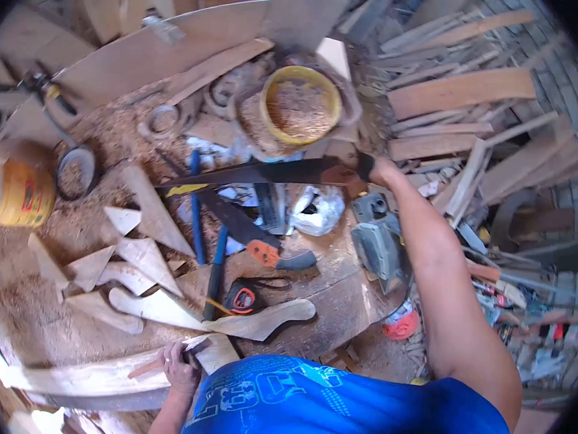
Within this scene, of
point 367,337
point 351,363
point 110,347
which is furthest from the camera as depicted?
point 367,337

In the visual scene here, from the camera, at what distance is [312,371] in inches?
10.79

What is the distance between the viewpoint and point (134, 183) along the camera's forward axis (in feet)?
1.307

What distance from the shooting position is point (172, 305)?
41.6 centimetres

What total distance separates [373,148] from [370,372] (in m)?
1.789

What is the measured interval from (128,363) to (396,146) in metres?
1.759

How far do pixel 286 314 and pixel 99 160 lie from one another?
1.967 ft

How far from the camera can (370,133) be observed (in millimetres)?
1454

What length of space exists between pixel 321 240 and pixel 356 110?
1.055ft

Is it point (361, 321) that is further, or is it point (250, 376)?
point (361, 321)

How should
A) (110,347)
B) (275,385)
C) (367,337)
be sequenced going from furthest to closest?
(367,337)
(110,347)
(275,385)

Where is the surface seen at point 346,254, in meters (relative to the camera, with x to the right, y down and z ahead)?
(0.149, 0.097, 0.558)

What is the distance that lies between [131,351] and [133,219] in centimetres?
35.8

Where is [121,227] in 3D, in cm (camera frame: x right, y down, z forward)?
(-38.0, 2.2, 40.1)

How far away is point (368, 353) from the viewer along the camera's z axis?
4.545ft

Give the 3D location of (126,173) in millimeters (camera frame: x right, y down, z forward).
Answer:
(-369, -101, 400)

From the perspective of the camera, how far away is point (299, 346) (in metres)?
0.507

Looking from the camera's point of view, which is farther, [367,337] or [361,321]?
[367,337]

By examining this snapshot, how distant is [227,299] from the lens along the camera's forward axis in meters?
0.437

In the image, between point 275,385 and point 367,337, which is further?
point 367,337

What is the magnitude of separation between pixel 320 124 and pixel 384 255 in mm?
332

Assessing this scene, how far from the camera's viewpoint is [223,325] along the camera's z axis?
44.0cm

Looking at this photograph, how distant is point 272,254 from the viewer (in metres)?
0.486
